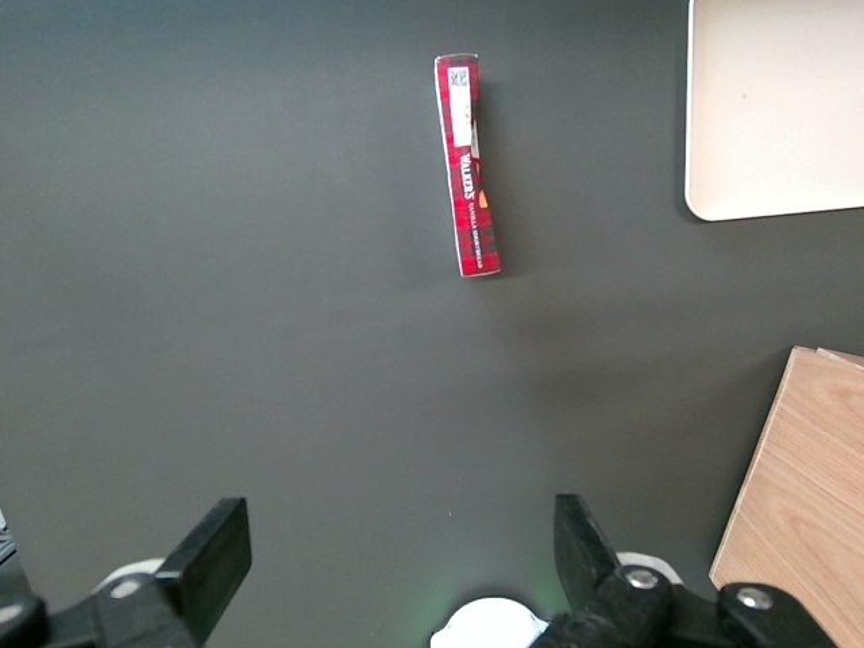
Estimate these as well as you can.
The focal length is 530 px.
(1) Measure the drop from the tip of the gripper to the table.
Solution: The tips are 19.6 inches up.
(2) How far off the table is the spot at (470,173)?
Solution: Its height is 3.2 inches.
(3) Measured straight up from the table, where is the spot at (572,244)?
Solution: It's 0.0 inches up.
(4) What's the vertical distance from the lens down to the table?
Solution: The camera is at 25.4 inches.
